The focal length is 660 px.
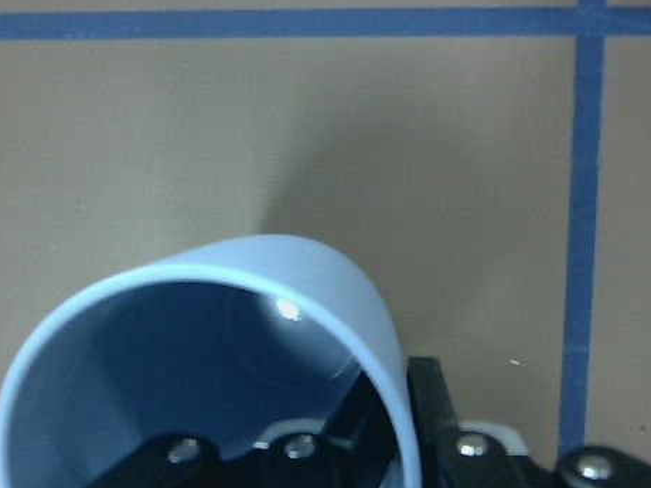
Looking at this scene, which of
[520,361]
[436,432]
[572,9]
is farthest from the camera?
[520,361]

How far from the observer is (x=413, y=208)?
0.779 ft

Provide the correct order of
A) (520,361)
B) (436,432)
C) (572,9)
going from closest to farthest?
(436,432), (572,9), (520,361)

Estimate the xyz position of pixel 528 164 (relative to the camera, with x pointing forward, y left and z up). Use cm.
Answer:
(23.1, -7.1, 2.8)

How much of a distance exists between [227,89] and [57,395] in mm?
133

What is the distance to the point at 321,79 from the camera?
0.767 feet

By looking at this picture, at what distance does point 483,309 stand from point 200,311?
0.103 metres

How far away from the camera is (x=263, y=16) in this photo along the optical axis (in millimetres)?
232

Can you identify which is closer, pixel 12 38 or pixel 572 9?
pixel 572 9

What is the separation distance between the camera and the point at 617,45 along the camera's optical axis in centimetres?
22.1

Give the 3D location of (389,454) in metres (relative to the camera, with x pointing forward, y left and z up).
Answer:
(0.129, -0.013, -0.041)

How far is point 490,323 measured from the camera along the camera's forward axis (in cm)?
24.2

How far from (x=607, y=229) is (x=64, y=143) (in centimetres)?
20.0

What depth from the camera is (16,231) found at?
0.256 m

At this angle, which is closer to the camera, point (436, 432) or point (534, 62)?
point (436, 432)

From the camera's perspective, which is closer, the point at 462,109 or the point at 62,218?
the point at 462,109

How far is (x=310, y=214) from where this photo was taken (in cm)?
24.2

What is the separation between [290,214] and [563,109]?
10.3cm

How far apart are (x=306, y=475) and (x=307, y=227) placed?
144mm

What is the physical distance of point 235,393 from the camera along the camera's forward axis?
0.700ft

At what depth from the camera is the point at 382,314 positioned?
0.602 ft

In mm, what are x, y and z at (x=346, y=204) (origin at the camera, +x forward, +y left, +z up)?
(240, -7, 14)

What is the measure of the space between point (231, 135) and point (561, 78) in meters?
0.117
